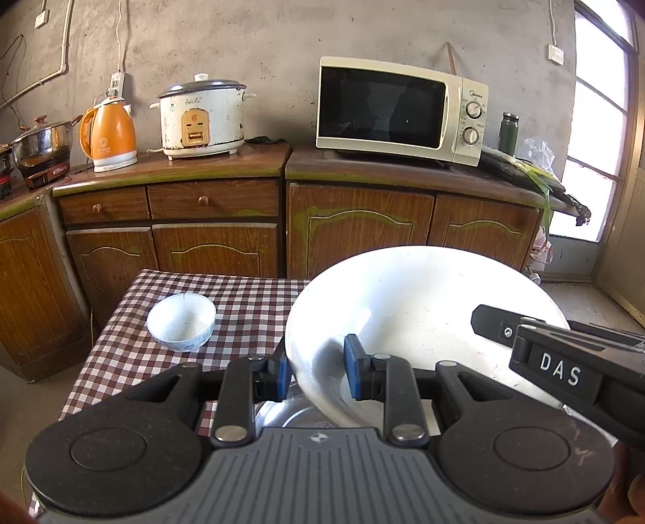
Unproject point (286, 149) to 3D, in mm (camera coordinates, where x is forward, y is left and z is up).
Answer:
(881, 110, 391)

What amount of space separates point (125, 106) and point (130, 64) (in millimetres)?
404

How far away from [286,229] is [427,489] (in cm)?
75.0

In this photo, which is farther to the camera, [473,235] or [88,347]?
[88,347]

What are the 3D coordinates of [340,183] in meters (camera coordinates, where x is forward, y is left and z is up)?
(0.694, -0.047, 0.217)

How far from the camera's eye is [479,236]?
76.4cm

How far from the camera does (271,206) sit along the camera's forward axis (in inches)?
28.87

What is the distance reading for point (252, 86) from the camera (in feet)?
3.153

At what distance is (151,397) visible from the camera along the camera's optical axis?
0.075 m

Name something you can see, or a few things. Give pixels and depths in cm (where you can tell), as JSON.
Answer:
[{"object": "checked table", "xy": [250, 306], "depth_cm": 61.5}, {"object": "orange kettle", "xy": [109, 137], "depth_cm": 69.5}, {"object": "small white bowl", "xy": [181, 322], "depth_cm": 52.5}, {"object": "microwave", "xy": [399, 111], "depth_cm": 66.5}, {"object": "rice cooker", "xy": [201, 117], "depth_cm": 69.4}, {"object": "metal bowl", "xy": [290, 415]}]

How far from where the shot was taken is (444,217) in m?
0.738

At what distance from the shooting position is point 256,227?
762 mm

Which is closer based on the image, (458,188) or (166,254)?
(458,188)

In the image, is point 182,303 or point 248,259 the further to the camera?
point 248,259

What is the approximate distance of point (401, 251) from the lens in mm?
192

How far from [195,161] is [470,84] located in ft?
2.540

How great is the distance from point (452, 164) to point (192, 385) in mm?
981

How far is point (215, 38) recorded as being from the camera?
0.840 metres
